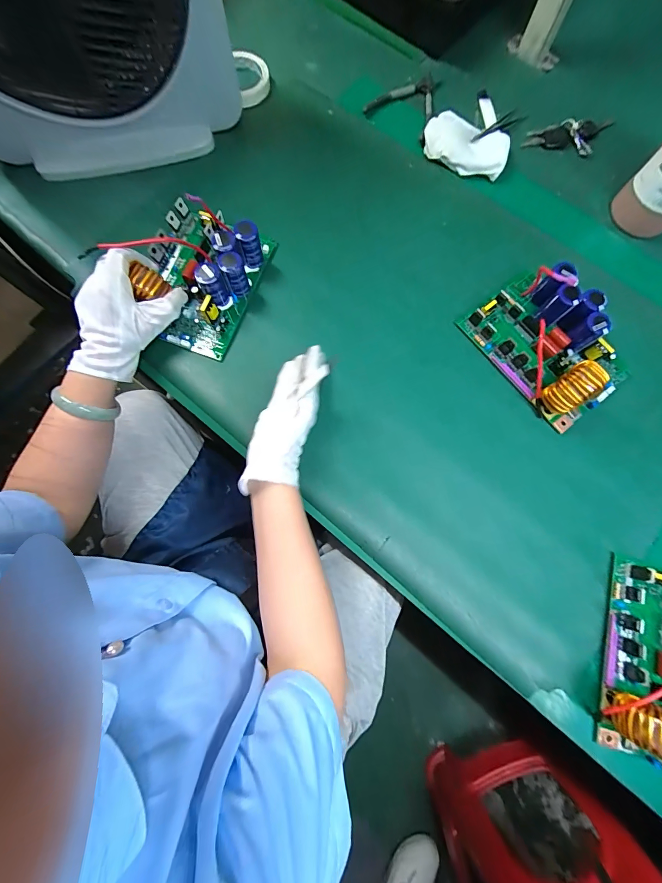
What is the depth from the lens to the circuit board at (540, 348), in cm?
42.5
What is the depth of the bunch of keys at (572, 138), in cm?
53.2
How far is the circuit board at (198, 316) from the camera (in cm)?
41.9
